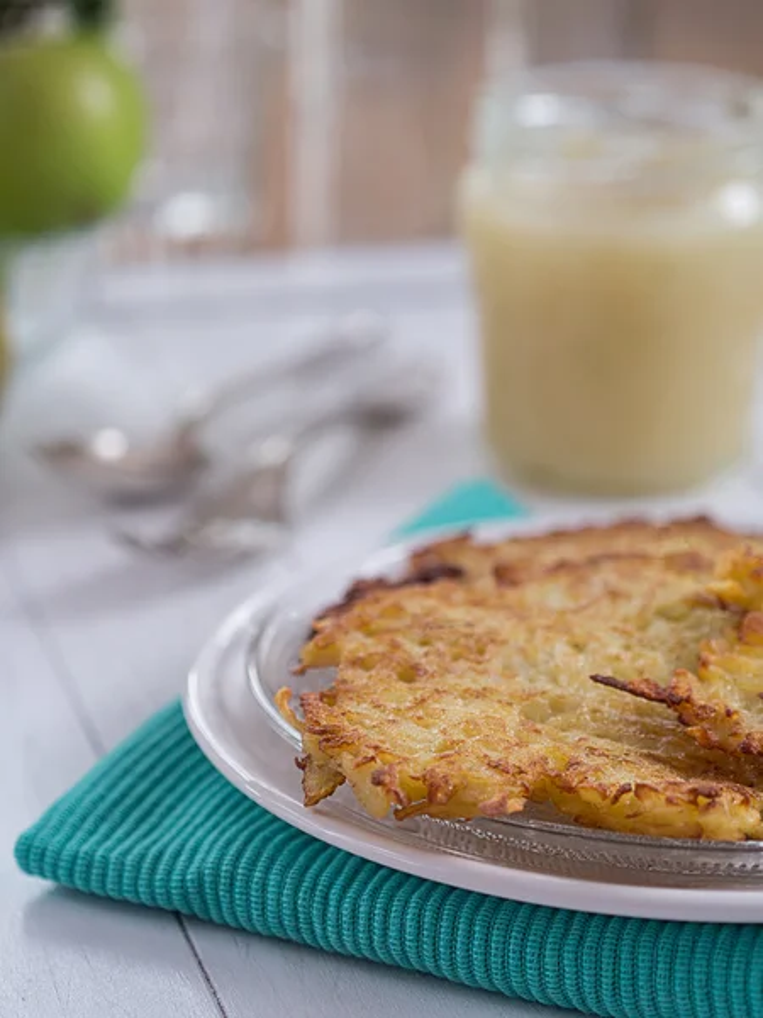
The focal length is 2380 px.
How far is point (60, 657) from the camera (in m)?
0.716
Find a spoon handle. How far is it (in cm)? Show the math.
Location: (306, 363)
Opposite edges: (180, 421), (384, 323)
Apparent size = √((384 − 180)² + (421 − 323)²) = 226 px
Physical size ≈ 8.5 cm
Depth = focal length × physical size / apparent size = 2380 × 8.5 / 226 = 89.5 cm
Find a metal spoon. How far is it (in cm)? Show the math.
Location: (182, 438)
Opposite edges: (80, 482), (385, 326)
Apparent size = √((385 − 80)² + (482 − 326)²) = 343 px
Physical size ≈ 12.0 cm
Depth = focal length × physical size / apparent size = 2380 × 12.0 / 343 = 83.3 cm
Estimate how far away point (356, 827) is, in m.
0.567
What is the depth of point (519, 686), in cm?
59.4
